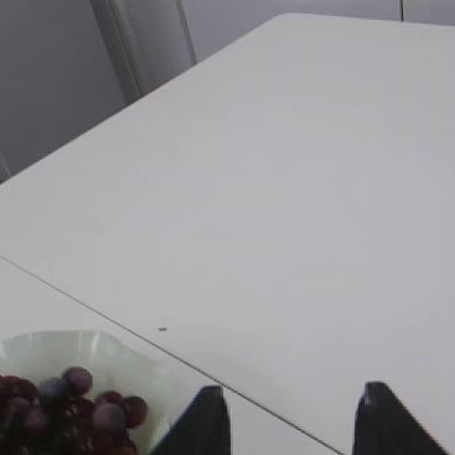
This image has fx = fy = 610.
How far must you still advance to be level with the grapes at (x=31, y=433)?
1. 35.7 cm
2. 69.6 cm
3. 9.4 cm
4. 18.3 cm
4.
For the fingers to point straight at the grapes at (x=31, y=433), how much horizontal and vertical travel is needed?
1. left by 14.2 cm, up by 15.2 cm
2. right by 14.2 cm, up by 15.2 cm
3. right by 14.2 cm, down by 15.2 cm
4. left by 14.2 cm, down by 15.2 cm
4.
